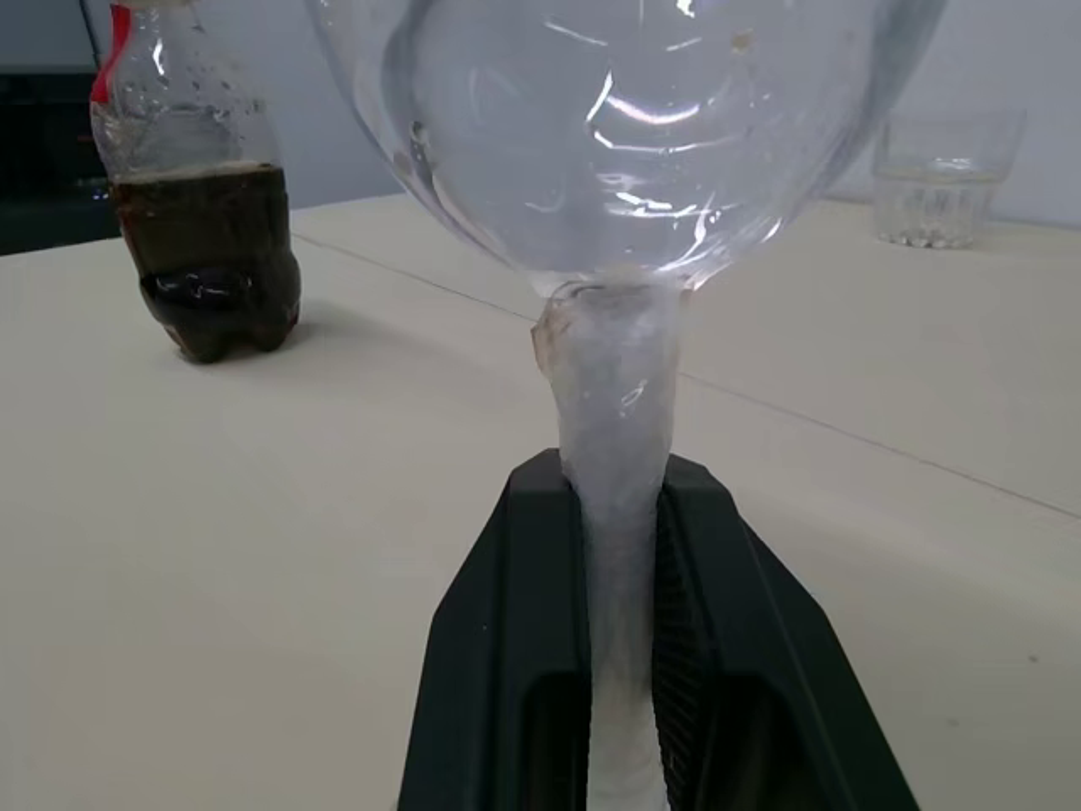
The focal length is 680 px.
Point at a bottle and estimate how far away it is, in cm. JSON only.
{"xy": [186, 139], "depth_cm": 29.4}
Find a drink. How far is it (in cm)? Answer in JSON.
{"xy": [205, 232], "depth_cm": 30.6}
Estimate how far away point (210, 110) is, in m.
0.30
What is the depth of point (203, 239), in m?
0.31
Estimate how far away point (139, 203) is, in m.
0.29
